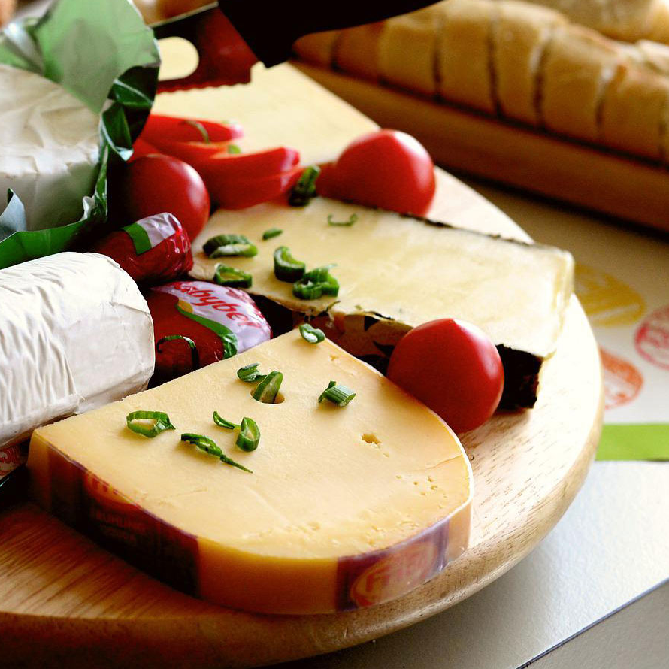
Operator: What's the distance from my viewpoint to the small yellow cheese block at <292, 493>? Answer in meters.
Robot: 0.491 meters.
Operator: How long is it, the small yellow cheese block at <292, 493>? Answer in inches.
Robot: 4.3 inches.
